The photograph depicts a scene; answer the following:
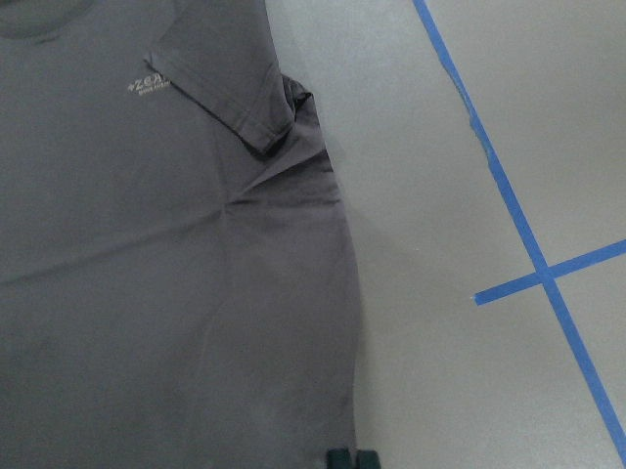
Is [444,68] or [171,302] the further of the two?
[444,68]

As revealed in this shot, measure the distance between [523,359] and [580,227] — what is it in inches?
4.48

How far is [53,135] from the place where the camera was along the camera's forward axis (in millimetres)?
430

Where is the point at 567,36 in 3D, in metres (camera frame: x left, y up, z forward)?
(-0.219, 0.170, 0.389)

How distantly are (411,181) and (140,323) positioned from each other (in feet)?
0.843

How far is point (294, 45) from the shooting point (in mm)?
432

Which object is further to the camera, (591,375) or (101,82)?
(101,82)

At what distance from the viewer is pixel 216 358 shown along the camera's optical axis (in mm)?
358

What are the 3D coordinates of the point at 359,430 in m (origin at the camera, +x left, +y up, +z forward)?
(-0.036, -0.157, 0.358)

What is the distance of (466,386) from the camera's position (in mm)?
352

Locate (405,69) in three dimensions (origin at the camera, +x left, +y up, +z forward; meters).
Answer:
(-0.083, 0.148, 0.410)

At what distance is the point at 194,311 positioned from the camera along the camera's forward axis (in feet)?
1.211

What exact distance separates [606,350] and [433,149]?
0.672ft

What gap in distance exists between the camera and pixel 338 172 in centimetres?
40.0

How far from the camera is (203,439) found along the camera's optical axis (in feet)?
1.145

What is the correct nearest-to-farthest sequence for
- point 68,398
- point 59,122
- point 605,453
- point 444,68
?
point 605,453 < point 68,398 < point 444,68 < point 59,122

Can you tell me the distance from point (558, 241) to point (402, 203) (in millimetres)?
126

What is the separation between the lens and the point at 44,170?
1.380ft

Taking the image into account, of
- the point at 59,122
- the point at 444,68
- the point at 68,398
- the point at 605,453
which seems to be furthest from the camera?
the point at 59,122

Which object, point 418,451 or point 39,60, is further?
point 39,60

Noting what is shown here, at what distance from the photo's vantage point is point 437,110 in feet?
1.304

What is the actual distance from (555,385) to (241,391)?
239 millimetres

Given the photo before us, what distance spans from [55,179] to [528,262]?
1.378ft
